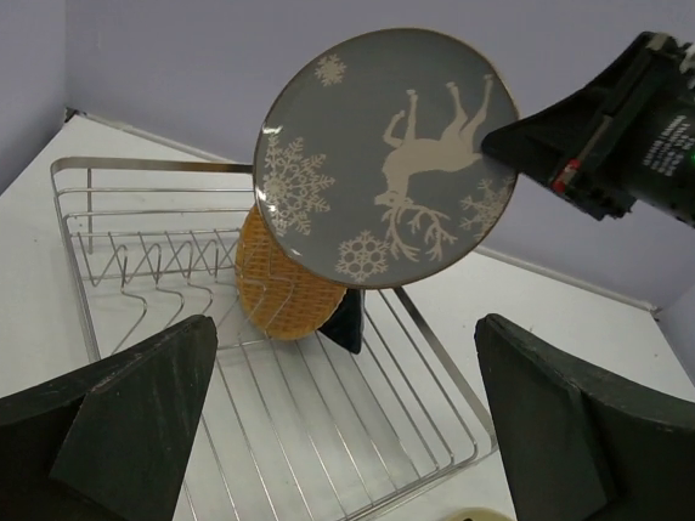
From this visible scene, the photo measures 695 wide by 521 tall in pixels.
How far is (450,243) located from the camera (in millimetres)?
345

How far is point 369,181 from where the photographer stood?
0.370 m

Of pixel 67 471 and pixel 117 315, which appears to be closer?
pixel 67 471

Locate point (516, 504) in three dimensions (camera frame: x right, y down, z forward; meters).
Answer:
(0.042, 0.060, 0.114)

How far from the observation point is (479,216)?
342 millimetres

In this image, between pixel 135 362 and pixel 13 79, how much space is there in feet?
1.962

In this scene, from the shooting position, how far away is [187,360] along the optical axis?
12.9 cm

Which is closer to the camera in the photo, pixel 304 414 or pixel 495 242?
pixel 304 414

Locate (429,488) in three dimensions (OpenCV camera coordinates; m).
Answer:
(0.083, 0.232, 0.473)

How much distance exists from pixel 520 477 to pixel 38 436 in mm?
99

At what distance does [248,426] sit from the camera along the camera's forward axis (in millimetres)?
448

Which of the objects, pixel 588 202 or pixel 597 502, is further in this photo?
pixel 588 202

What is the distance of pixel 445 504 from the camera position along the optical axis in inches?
18.67

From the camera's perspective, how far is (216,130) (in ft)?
2.416

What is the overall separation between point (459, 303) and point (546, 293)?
221 mm

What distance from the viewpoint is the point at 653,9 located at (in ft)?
2.000

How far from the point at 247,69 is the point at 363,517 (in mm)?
581

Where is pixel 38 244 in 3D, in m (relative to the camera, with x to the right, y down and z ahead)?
(-0.324, -0.016, 0.506)

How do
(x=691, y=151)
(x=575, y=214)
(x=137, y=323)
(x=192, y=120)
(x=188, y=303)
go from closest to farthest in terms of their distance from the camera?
(x=691, y=151), (x=137, y=323), (x=188, y=303), (x=192, y=120), (x=575, y=214)

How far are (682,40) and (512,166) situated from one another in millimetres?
526

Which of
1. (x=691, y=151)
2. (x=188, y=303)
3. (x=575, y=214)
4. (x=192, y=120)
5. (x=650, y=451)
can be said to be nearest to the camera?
(x=650, y=451)

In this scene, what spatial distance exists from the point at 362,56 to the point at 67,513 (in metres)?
0.365

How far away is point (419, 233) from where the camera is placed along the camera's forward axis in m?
0.354
